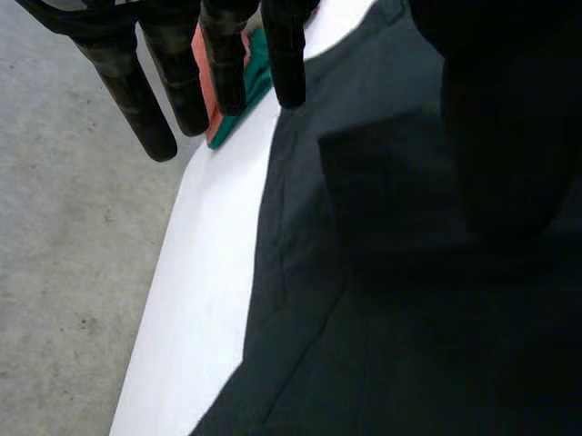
[request] Need depth of the surface at (5, 169) from the camera. Use centimeters. Format: JSON
[reply] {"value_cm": 57.7}
[request] I want to know how far the surface at (195, 232) is from the camera. Use centimeters. Format: JSON
[reply] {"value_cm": 51.2}
[request] How far back from the lens is the surface at (96, 290) in centimeters? Format: JSON
[reply] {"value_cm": 55.6}
[request] Tell me the distance from the viewpoint to the surface at (41, 92). Use centimeters. Format: JSON
[reply] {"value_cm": 72.2}
[request] Which is nearer in depth, the surface at (159, 256) or the surface at (304, 164)? Format: JSON
[reply] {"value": "surface at (304, 164)"}
[request] Calculate the distance from the surface at (96, 290) to the surface at (209, 172). Use centimeters. Format: JSON
[reply] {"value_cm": 25.9}
[request] For the log: distance between the surface at (195, 232) and the surface at (159, 256) in centimeters? Format: JSON
[reply] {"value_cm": 19.8}
